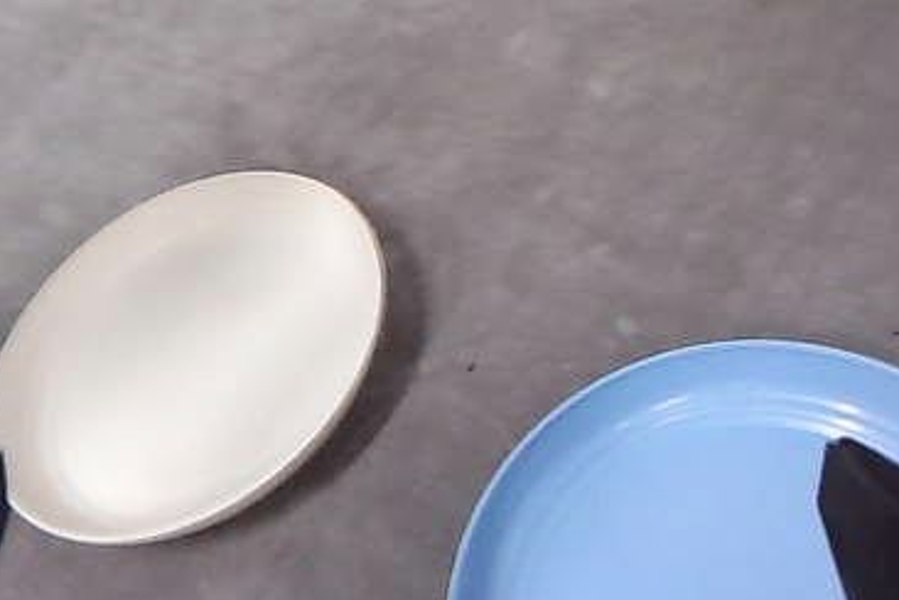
Please estimate how far the blue plate at pixel <713, 586> lies ahead of the gripper tips along its pointing axis. Tell me briefly. -> The blue plate at pixel <713, 586> is 19.9 centimetres ahead.
in gripper-cam coordinates, is the blue plate at pixel <713, 586> an up move or a down move? Tell me briefly. -> In the picture, down.
Distance between end-effector fingertips and the white plate at pixel <192, 347>? Tell me briefly. -> 42.4 centimetres away.
side-to-side offset of the blue plate at pixel <713, 586> from fingertips
Tell me briefly. -> About 10.1 centimetres to the right.
